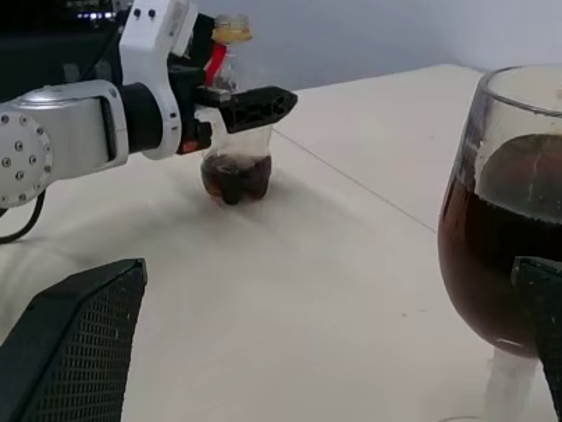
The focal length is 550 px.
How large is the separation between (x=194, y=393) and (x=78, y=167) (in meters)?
0.165

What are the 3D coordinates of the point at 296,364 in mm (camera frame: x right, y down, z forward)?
(9, 86, 305)

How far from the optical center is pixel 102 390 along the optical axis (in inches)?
3.06

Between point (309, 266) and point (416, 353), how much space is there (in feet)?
0.346

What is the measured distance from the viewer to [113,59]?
40.6cm

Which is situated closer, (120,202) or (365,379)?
(365,379)

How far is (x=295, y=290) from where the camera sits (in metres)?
0.365

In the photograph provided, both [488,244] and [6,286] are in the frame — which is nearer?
[488,244]

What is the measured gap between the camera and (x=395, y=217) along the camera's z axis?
1.477 feet

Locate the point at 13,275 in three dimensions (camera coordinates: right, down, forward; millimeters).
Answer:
(-189, 45, 380)

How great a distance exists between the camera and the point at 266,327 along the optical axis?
331 mm

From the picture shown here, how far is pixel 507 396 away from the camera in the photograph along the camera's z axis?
0.213 metres

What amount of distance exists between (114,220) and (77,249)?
0.046m

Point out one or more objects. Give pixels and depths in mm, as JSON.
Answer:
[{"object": "dark drink", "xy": [552, 215], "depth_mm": 155}, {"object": "bottle", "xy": [234, 169], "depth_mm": 450}]

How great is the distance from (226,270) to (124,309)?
29.7 centimetres

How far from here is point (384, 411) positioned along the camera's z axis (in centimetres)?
27.5

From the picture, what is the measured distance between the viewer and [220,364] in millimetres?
305

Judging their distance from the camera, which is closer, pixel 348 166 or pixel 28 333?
pixel 28 333
